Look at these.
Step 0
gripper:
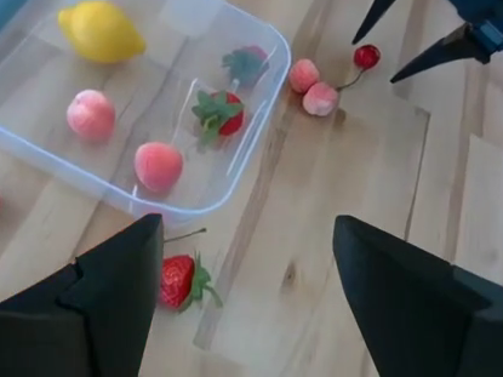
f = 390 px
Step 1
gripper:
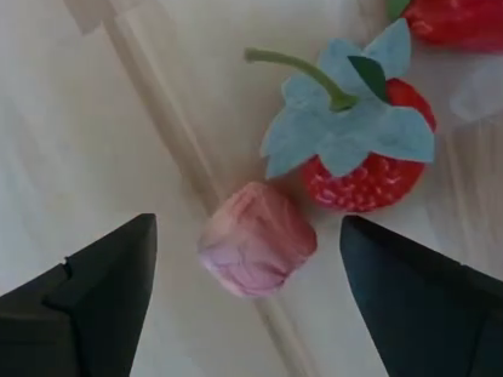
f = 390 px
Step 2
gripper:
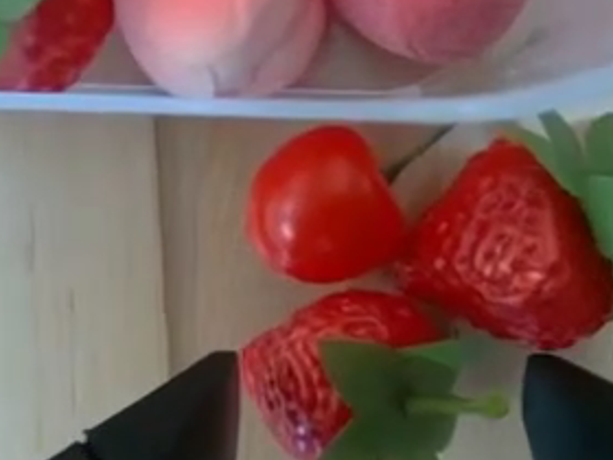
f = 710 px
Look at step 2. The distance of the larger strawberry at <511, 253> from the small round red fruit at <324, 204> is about 0.027 meters.
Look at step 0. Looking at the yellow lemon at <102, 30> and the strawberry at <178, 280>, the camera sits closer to the strawberry.
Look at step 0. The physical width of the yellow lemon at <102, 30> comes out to 0.045 meters.
